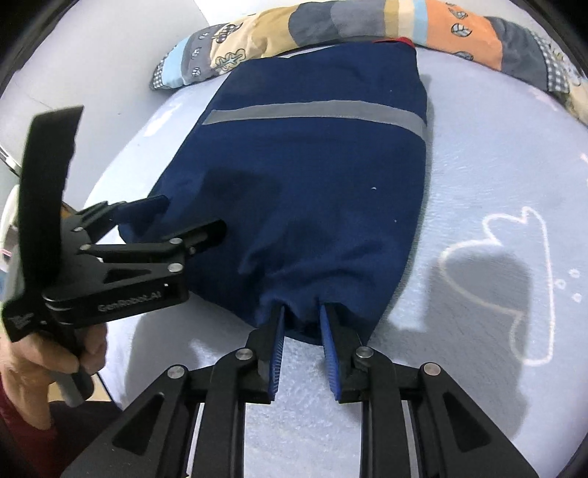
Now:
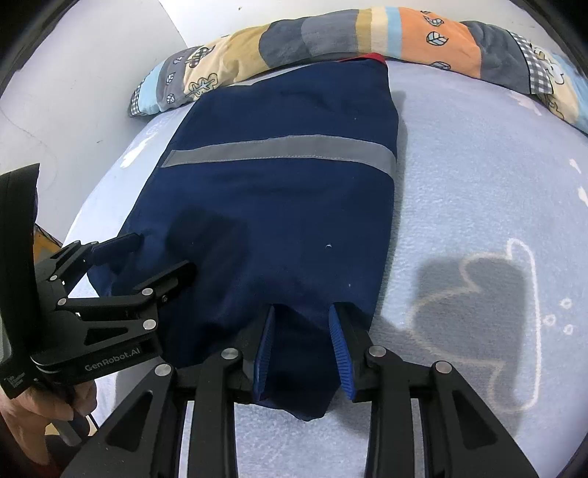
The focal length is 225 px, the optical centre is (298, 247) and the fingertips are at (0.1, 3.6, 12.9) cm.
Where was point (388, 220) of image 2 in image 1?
[422, 176]
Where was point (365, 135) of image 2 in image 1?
[399, 104]
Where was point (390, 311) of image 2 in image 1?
[424, 254]
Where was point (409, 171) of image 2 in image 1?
[437, 141]
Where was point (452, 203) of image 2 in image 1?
[474, 170]
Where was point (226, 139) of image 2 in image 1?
[269, 101]
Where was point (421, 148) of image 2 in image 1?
[446, 123]
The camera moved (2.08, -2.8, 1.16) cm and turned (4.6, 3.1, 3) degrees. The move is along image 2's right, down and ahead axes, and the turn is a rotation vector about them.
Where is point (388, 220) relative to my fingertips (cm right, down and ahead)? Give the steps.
In image 1: (422, 176)
Lens distortion: too large to triangulate
Estimated depth: about 13.6 cm
Right of the camera: about 5.8 cm
Down from the camera: about -1.7 cm
Offset = (right, down, depth) - fingertips = (5.8, -1.7, 13.6) - (0.1, 3.6, 12.9) = (5.7, -5.3, 0.7) cm
Between the fingers? no
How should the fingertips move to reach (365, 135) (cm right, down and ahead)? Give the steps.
In image 1: (399, 104)
Lens distortion: too large to triangulate
Estimated depth: about 15.5 cm
Right of the camera: about 5.2 cm
Down from the camera: about -8.7 cm
Offset = (right, down, depth) - fingertips = (5.2, -8.7, 15.5) - (0.1, 3.6, 12.9) = (5.1, -12.3, 2.6) cm
Between the fingers? no
